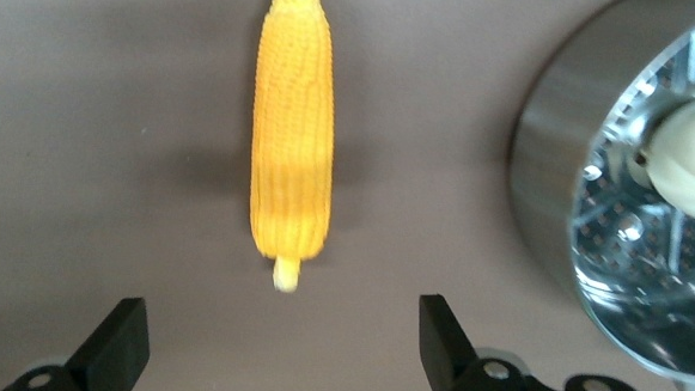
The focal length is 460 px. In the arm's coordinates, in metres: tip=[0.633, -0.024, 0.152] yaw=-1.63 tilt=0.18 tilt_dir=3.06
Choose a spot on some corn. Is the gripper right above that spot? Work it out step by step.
Corn: pixel (292, 147)
Where the gripper would land: (294, 184)
Gap right in the picture ≈ -0.001 m
Gap up in the picture ≈ 0.022 m
Picture right, in the arm's axes = (cos(yaw), sin(yaw)) = (cos(-1.63), sin(-1.63)) = (-0.059, -0.998)
Picture up, in the arm's axes = (-sin(yaw), cos(yaw)) = (0.998, -0.059)
Move = gap right × picture right + gap up × picture up = -0.001 × (-0.059, -0.998) + 0.022 × (0.998, -0.059) = (0.022, 0.000) m
Goal = tip + move = (0.633, -0.024) + (0.022, 0.000) = (0.655, -0.024) m
Distance to move = √(0.022² + 0.000²) = 0.022 m
Lined up (within 0.02 m)? 0.022 ≥ 0.02, so no
